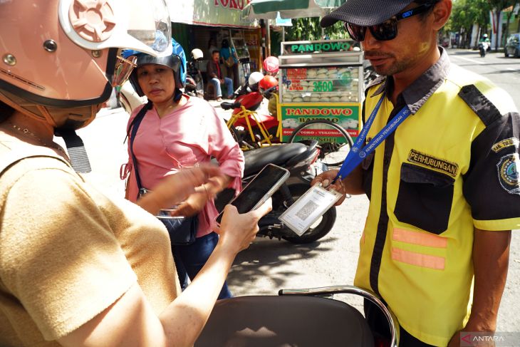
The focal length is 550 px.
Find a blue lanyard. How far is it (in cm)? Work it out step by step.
Position in the image: (372, 143)
Edge pixels: (333, 182), (404, 106)
Span in the image = √((404 - 333)² + (182 - 106)²) = 104 px
Real span ≈ 26.4 cm
Depth = focal length × real span / span in the image = 550 × 26.4 / 104 = 139.6 cm
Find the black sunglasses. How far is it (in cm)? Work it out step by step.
Position in the image: (385, 26)
Edge pixels: (350, 36), (434, 4)
Span in the image = √((434 - 350)² + (36 - 4)²) = 90 px
Real span ≈ 21.4 cm
Depth = focal length × real span / span in the image = 550 × 21.4 / 90 = 130.8 cm
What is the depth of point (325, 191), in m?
1.453
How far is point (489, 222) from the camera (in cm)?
119.3
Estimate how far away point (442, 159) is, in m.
1.227
